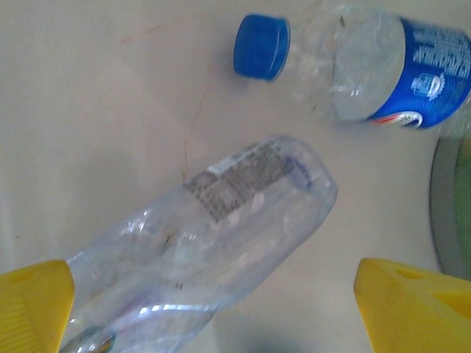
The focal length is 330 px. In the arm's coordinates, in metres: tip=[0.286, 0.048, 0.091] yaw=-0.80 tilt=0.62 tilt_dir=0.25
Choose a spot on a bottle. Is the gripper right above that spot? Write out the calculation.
Bottle: at (188, 255)
Spot straight below the gripper: (187, 255)
Offset right in the image ≈ 0.000 m
Offset up in the image ≈ 0.000 m
Image right, in the arm's axes = (cos(yaw), sin(yaw)) = (cos(-0.80), sin(-0.80)) = (0.697, -0.717)
Image up, in the arm's axes = (-sin(yaw), cos(yaw)) = (0.717, 0.697)
Move = offset right × image right + offset up × image up = 0.000 × (0.697, -0.717) + 0.000 × (0.717, 0.697) = (0.000, 0.000) m
New position = tip + move = (0.286, 0.048) + (0.000, 0.000) = (0.286, 0.048) m
Distance to move = √(0.000² + 0.000²) = 0.000 m
Lined up (within 0.02 m)? 0.000 < 0.02, so yes
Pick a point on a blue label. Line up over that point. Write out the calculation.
Blue label: at (433, 86)
Spot straight below the gripper: (187, 255)
Offset right in the image ≈ 0.120 m
Offset up in the image ≈ 0.072 m
Image right, in the arm's axes = (cos(yaw), sin(yaw)) = (cos(-0.80), sin(-0.80)) = (0.697, -0.717)
Image up, in the arm's axes = (-sin(yaw), cos(yaw)) = (0.717, 0.697)
Move = offset right × image right + offset up × image up = 0.120 × (0.697, -0.717) + 0.072 × (0.717, 0.697) = (0.135, -0.036) m
New position = tip + move = (0.286, 0.048) + (0.135, -0.036) = (0.421, 0.012) m
Distance to move = √(0.135² + (-0.036)²) = 0.140 m
Already lined up (within 0.02 m)? 0.140 ≥ 0.02, so no
